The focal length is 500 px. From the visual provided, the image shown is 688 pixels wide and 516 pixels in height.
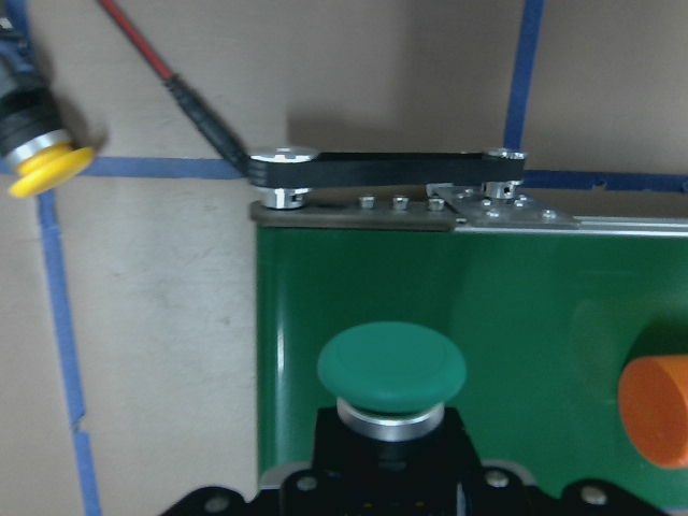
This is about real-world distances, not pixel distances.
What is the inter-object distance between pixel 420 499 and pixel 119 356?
222mm

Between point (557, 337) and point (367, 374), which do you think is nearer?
point (367, 374)

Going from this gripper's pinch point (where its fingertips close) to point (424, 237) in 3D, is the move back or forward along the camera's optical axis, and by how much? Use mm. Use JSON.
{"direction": "forward", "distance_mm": 40}

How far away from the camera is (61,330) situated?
277 mm

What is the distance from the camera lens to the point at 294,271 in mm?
200

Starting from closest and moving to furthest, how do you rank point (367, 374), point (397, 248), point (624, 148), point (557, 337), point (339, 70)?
point (367, 374)
point (397, 248)
point (557, 337)
point (339, 70)
point (624, 148)

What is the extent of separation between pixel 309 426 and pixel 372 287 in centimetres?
7.2

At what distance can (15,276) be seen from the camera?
265 mm

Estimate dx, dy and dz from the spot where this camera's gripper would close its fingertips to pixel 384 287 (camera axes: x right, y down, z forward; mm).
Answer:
(3, -46, 46)

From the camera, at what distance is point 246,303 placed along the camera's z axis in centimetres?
28.1

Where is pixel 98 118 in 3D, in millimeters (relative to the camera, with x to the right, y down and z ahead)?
(-121, -69, 242)

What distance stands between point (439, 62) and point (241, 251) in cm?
14.0

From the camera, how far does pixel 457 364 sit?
4.80 inches

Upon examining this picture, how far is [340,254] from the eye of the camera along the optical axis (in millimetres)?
199

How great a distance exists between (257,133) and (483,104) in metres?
0.116

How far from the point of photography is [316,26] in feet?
0.773

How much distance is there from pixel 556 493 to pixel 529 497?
0.547 ft

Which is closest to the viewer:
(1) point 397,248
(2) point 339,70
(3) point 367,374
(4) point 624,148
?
(3) point 367,374

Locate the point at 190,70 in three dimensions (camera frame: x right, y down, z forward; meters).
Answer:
(-0.074, -0.090, 0.237)

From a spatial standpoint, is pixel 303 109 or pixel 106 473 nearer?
pixel 303 109

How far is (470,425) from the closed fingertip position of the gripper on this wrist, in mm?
86

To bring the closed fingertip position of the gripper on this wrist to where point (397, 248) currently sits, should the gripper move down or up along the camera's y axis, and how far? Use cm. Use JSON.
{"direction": "up", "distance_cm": 6.2}

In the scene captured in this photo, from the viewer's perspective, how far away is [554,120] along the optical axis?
0.261m

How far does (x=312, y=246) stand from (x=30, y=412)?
220 mm

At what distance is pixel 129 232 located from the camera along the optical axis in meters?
0.262

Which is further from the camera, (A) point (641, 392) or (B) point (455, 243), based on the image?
(A) point (641, 392)

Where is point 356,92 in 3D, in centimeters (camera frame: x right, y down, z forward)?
(0.5, -8.3, 24.7)
